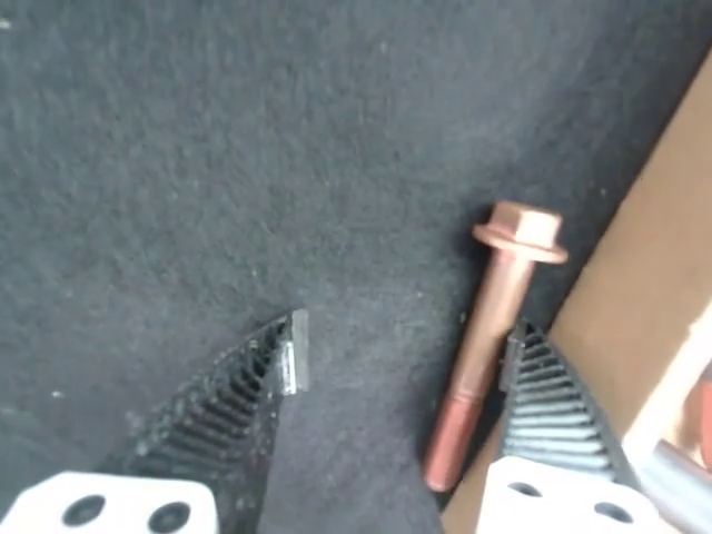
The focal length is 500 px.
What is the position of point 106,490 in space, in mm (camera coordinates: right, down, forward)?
(-37, 33, 75)

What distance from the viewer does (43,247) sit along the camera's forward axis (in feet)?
0.437

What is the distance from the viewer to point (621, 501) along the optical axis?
7.5cm

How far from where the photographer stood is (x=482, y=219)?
0.145 metres

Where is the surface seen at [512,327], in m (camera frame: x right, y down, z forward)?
(0.045, 0.018, 0.146)

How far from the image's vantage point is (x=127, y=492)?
7.4 cm

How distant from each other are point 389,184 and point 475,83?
0.035 meters

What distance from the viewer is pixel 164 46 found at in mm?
125

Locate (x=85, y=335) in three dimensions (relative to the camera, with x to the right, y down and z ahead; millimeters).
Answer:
(-75, 20, 139)

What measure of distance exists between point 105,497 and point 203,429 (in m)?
0.021

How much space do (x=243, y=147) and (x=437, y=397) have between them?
96mm

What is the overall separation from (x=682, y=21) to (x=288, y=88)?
0.360ft

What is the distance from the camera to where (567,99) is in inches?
5.46

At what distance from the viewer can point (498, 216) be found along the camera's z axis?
0.138 meters

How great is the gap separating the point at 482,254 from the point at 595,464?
0.237ft

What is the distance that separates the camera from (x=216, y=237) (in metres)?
0.137

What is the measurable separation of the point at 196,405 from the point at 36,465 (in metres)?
0.086

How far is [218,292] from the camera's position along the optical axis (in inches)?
5.54
